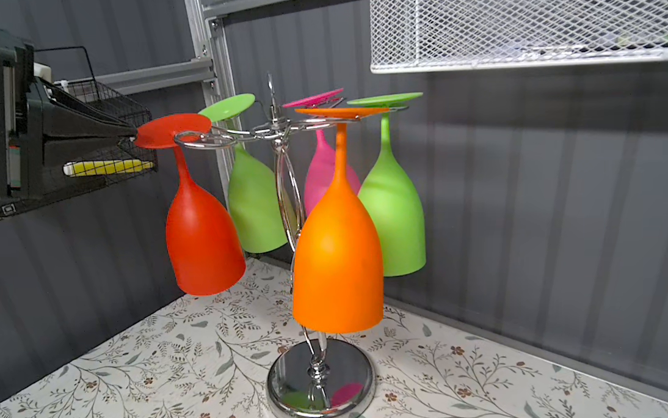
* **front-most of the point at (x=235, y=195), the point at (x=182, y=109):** point at (x=235, y=195)
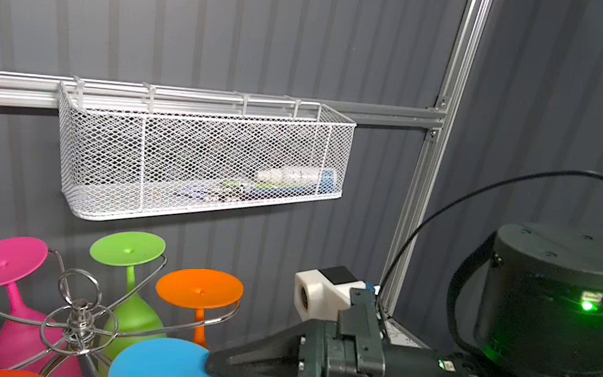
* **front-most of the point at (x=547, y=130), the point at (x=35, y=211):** point at (x=35, y=211)
